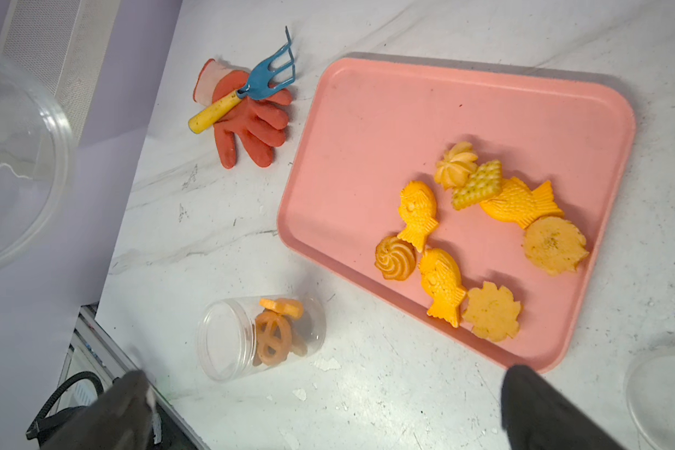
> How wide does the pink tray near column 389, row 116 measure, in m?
About 0.309 m across.
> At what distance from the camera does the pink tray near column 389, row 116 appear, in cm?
Around 39.9 cm.
